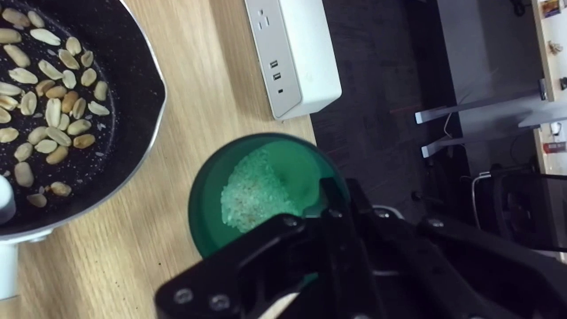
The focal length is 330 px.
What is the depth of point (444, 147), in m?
3.221
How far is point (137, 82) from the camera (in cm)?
23.6
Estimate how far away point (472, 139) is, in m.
3.035
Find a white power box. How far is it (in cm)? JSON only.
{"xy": [288, 21], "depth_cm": 34.9}
